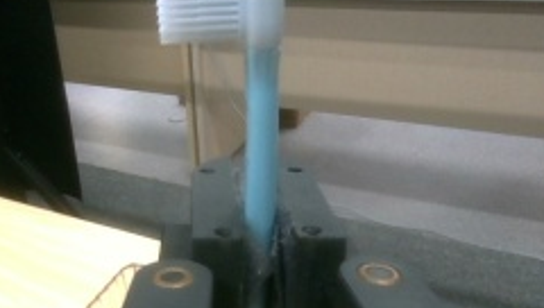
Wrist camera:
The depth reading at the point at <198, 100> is 161 centimeters.
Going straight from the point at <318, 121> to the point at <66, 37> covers 118 centimeters.
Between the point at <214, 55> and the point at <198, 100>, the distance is 16 centimeters.
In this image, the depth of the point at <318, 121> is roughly 236 centimeters.
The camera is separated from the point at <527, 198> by 177 centimeters.
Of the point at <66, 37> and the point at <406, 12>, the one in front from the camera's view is the point at <406, 12>.
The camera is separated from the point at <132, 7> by 156 centimeters.
